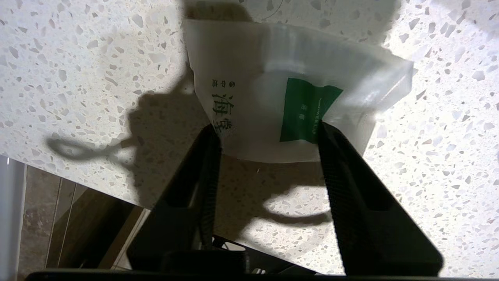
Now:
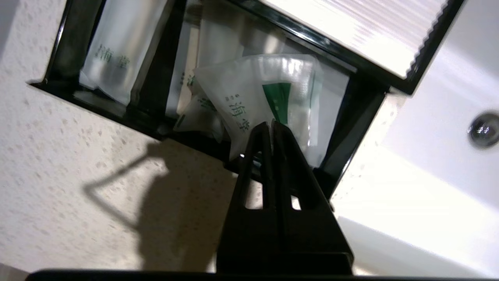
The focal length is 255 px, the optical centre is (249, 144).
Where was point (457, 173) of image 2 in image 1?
out of view
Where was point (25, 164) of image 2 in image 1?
out of view
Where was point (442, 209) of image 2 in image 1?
out of view
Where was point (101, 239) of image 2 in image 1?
[97, 105]
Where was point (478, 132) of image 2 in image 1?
out of view
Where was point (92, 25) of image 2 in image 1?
out of view
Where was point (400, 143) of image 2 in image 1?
out of view
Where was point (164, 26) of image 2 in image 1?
out of view
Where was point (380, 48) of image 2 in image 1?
out of view
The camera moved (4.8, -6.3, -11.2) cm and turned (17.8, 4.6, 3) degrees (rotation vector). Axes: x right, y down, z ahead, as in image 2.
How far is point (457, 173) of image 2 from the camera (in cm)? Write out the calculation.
Same point in image 1: out of view, so can't triangulate
Depth by eye ≈ 40.1 cm
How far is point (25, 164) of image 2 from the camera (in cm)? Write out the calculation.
Same point in image 1: out of view, so can't triangulate
Depth by eye ≈ 21.5 cm
